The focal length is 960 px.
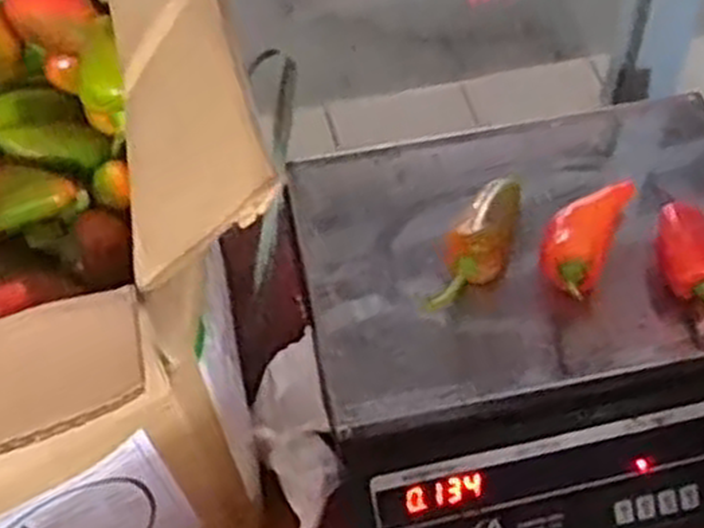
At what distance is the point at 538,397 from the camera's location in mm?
640

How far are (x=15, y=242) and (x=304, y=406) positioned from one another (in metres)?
0.263

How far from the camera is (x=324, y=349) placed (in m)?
0.658

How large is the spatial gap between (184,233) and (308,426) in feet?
1.102

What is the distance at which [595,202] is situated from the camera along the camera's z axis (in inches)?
26.48

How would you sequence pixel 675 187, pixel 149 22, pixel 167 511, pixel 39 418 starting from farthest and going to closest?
pixel 675 187
pixel 167 511
pixel 149 22
pixel 39 418

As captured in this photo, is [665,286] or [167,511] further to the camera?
[665,286]

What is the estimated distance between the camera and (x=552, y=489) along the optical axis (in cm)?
65.1

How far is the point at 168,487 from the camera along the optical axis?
1.789ft

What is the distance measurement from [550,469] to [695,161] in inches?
10.58

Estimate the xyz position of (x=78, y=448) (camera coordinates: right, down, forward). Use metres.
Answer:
(-0.128, 0.087, 0.465)

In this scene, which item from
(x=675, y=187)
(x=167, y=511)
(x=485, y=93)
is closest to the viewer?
(x=167, y=511)

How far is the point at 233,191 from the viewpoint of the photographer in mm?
380

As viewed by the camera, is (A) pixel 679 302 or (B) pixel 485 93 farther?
(B) pixel 485 93

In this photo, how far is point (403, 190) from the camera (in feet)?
2.380

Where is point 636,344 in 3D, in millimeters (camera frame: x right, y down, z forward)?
(199, 56, 660)

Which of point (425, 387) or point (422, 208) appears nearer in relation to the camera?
point (425, 387)

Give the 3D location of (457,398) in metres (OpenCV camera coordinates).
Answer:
(0.070, 0.090, 0.638)

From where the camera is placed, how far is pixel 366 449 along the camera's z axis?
0.623 metres

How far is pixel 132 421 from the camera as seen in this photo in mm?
476

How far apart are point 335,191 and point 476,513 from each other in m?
0.257

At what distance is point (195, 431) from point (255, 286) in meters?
0.221

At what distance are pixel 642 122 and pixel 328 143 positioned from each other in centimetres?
71.6
